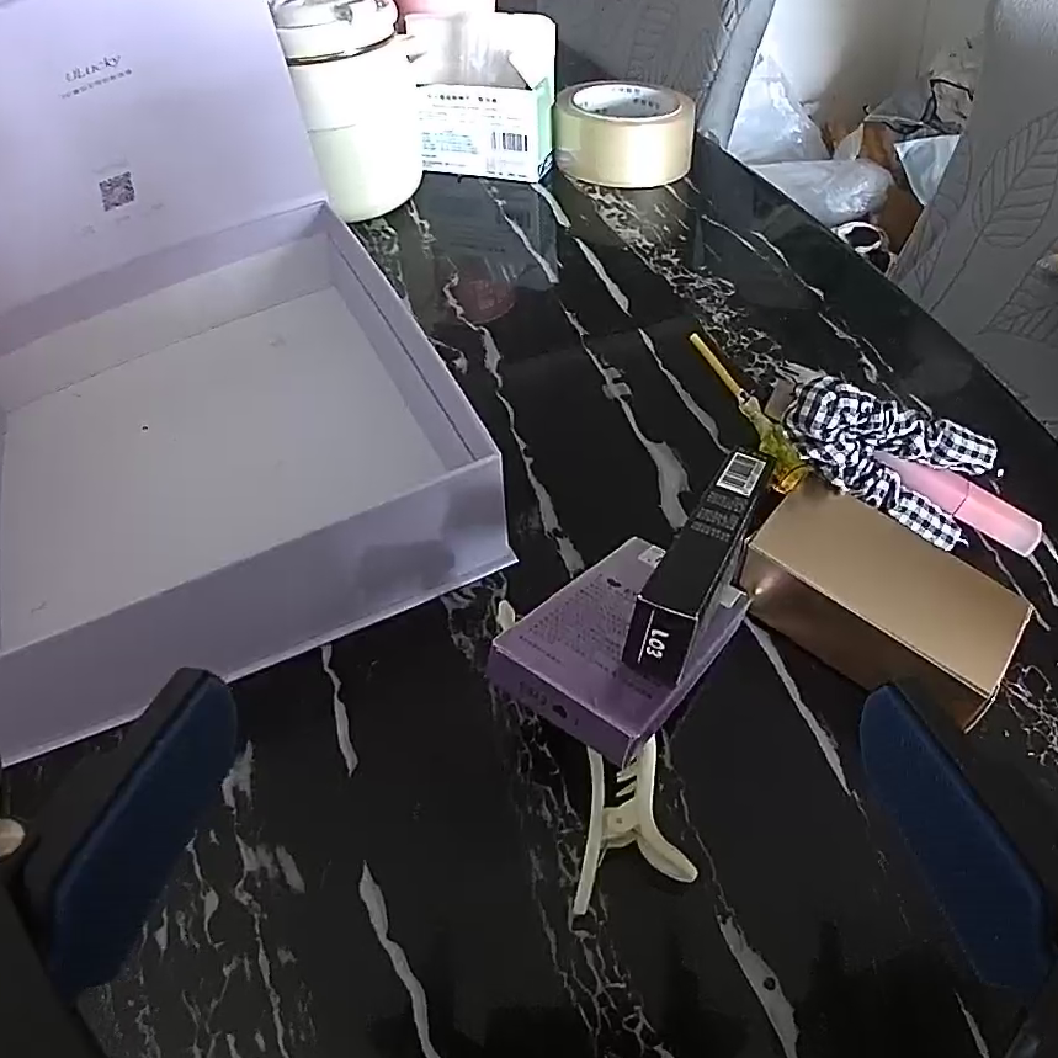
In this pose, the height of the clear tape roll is 49 millimetres.
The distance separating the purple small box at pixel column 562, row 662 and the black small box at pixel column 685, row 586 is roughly 41 millimetres.
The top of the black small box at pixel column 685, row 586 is 61 millimetres above the tabletop.
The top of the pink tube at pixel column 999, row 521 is 30 millimetres above the tabletop.
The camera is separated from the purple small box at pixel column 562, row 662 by 210 millimetres.
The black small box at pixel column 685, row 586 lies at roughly 212 millimetres from the camera.
